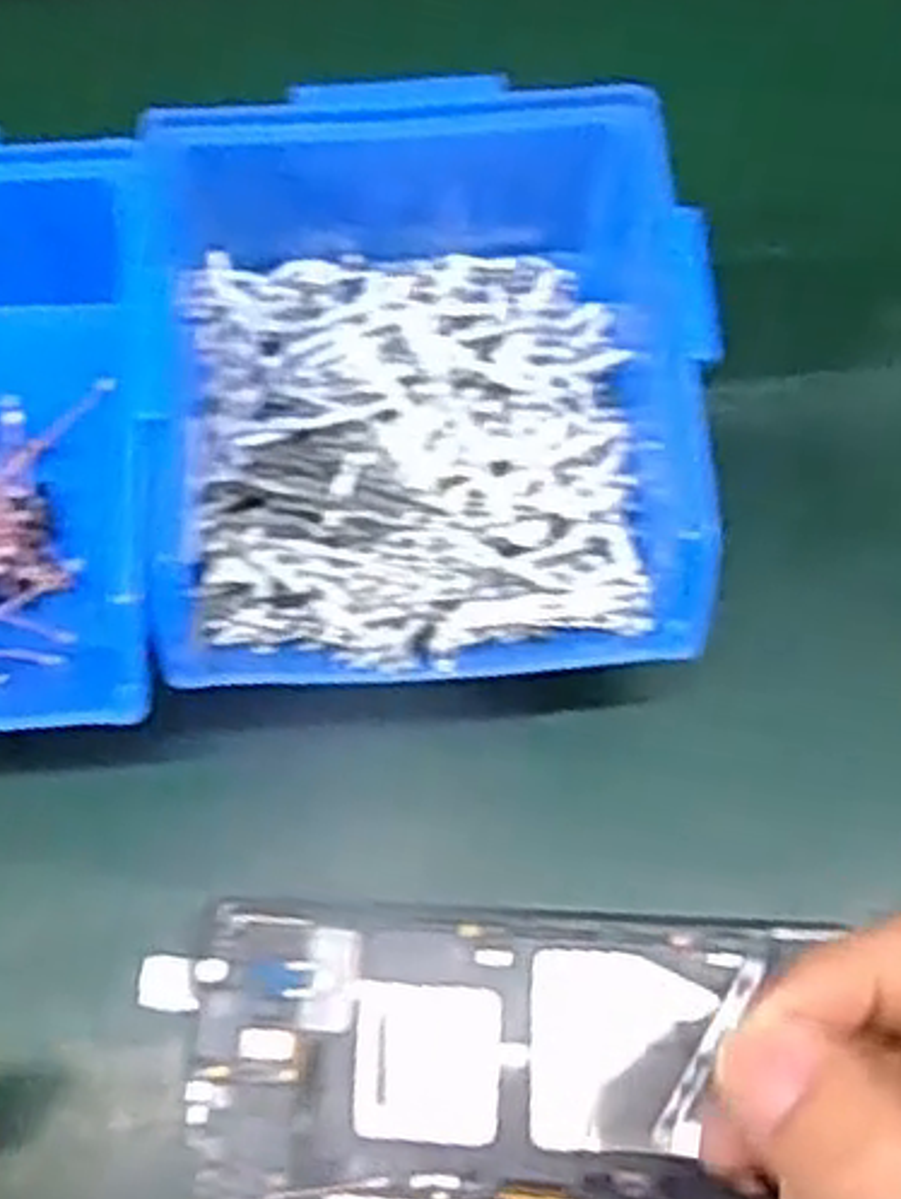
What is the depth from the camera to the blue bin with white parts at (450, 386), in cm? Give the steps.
Edges: (419, 81), (419, 684)
Real size across the line of sight ≈ 14.7 cm
Apparent size = 684 − 81 = 603 px
Focal length ≈ 1550 px
Distance from the camera = focal length × real size ÷ apparent size = 1550 × 14.7 ÷ 603 = 37.8 cm
